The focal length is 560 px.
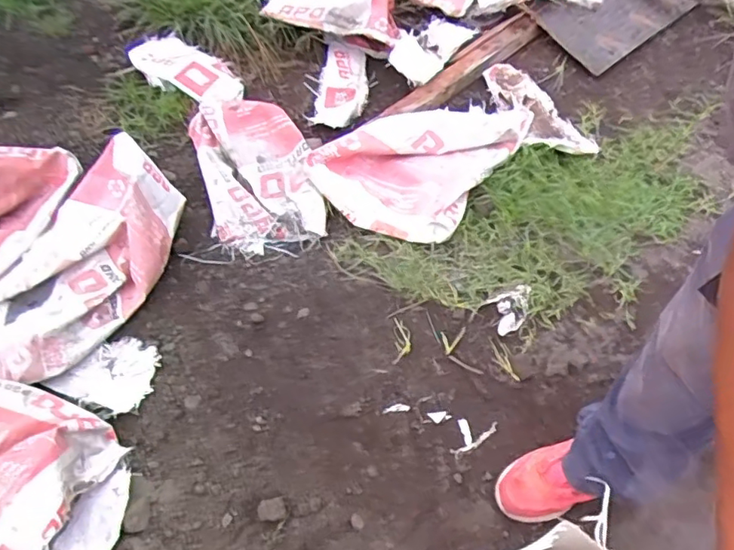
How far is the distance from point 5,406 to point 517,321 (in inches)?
35.41

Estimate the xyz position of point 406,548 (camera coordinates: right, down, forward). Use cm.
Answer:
(6.2, 42.8, 87.3)

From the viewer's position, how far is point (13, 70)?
4.408 ft

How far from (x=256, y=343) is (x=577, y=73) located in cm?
104.6

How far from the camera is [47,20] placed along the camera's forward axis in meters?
1.43

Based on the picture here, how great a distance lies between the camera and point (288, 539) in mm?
875

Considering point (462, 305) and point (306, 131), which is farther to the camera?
point (306, 131)

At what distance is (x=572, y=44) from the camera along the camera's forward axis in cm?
141.8

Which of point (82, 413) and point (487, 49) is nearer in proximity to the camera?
point (82, 413)

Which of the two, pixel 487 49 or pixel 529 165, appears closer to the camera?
pixel 529 165

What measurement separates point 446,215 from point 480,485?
53.9cm

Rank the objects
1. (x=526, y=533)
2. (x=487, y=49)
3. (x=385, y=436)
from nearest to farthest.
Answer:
(x=526, y=533), (x=385, y=436), (x=487, y=49)

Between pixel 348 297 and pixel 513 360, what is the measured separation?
338 mm

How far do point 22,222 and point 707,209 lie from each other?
1.40 m

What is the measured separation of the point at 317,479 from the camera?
3.045 feet

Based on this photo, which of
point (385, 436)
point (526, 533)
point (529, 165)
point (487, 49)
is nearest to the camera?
point (526, 533)

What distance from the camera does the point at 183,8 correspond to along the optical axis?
1.39 metres

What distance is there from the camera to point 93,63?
138.0cm

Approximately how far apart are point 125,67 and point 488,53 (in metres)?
0.91

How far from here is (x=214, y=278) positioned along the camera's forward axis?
113.2cm

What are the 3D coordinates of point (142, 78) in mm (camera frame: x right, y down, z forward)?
(-547, -478, 1361)

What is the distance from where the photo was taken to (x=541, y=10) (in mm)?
1440

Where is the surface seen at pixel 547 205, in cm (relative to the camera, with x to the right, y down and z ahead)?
(39.4, -15.2, 122.2)
